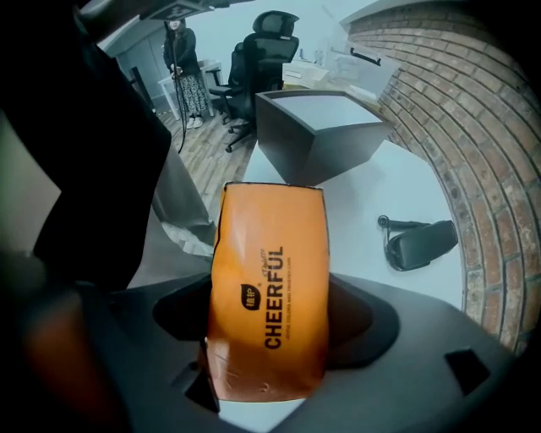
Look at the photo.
Q1. depth of the surface at x=190, y=135 relative to the table located at x=363, y=245, how much more
Round it. Spell it out.
A1. one hundred twenty-seven centimetres

Q2. What depth does the camera see the orange packet located at x=269, y=287 at? Round it. Spell it out.
A2. eight centimetres

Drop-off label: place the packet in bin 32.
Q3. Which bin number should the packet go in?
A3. Bin 32

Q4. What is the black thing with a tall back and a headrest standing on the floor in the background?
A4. It is an office chair.

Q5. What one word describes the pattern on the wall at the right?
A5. Brick

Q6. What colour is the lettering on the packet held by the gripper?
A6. The lettering is black.

